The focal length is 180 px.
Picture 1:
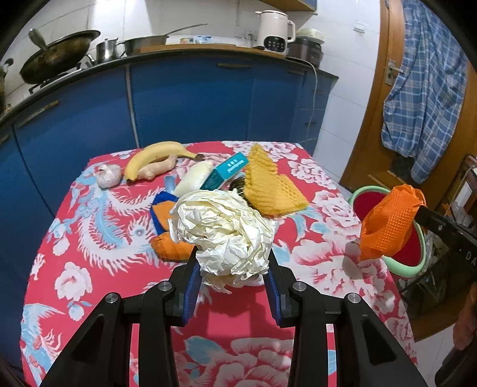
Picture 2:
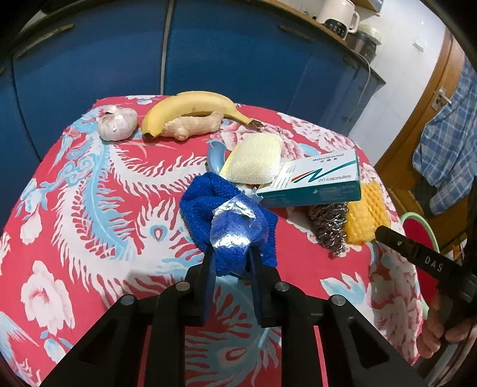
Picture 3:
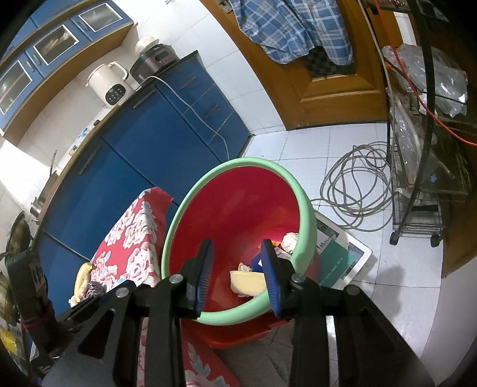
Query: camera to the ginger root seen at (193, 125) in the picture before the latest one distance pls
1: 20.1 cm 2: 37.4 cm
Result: 1
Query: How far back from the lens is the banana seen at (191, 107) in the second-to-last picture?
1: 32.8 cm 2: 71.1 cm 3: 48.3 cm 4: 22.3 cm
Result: 4
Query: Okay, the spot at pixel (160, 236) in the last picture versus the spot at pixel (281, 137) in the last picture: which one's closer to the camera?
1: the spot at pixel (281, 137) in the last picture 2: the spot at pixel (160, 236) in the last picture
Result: 2
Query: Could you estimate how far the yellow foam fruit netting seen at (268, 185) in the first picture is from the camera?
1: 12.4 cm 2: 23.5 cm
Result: 2
